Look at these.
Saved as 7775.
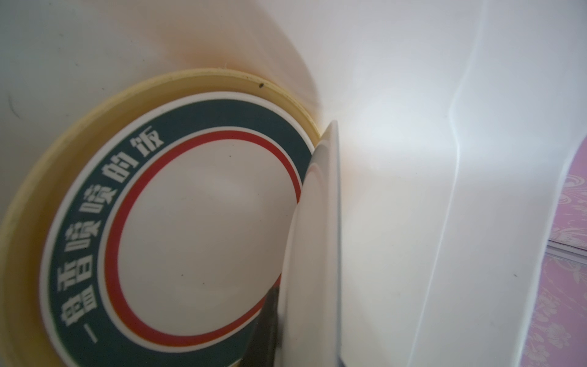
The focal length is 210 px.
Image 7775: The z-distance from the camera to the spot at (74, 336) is 8.8 cm.
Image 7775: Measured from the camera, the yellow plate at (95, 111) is 8.0 cm away.
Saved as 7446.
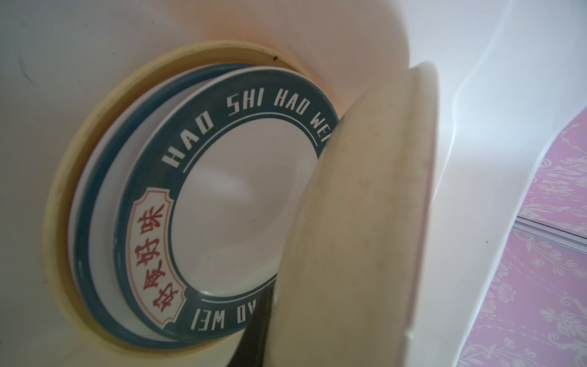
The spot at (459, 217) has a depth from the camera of 15.9 cm.
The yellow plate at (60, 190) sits 7.5 cm from the camera.
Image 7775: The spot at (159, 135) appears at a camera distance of 9.9 cm.
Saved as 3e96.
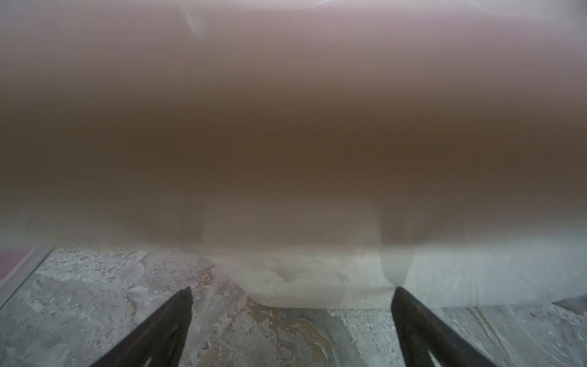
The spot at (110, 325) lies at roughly 15.0 cm from the camera.
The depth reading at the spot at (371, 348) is 14.5 cm.
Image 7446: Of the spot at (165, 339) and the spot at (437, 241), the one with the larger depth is the spot at (437, 241).
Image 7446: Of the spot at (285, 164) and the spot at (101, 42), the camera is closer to the spot at (101, 42).
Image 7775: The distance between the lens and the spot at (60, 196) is 7.8 cm.
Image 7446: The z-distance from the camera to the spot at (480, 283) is 15.2 cm.
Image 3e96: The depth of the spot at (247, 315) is 15.5 cm.
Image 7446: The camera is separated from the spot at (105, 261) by 8.8 cm.
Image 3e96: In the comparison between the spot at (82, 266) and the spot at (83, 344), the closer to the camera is the spot at (83, 344).
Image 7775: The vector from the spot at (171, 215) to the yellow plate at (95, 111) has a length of 6.0 cm.
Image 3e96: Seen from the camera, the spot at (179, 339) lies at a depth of 8.5 cm.
